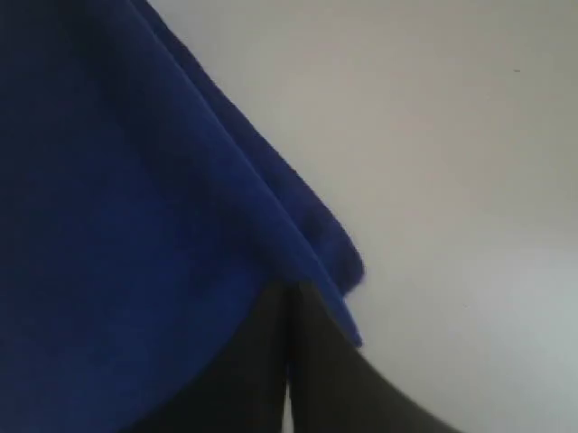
**Question:** What is the depth value of the point at (564,323) (meters)? Format: JSON
**Answer:** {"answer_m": 0.244}

**Question:** is the point at (339,23) further away than 0.39 metres from cam
Format: JSON
**Answer:** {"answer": false}

**Question:** How much distance separates the camera from the point at (354,221) (meters)? Format: JSON
**Answer:** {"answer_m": 0.228}

**Question:** Find the distance between the point at (487,219) and the camera. [meters] Format: JSON
**Answer:** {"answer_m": 0.245}

**Question:** What is the distance between the camera and the point at (275,136) (meters)? Format: JSON
**Answer:** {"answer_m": 0.225}

**Question:** Has the point at (506,288) got more than 0.1 metres of space between it and the camera? Format: JSON
**Answer:** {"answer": true}

**Question:** i need the depth for the point at (385,326)
[meters] Format: JSON
**Answer:** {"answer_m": 0.223}

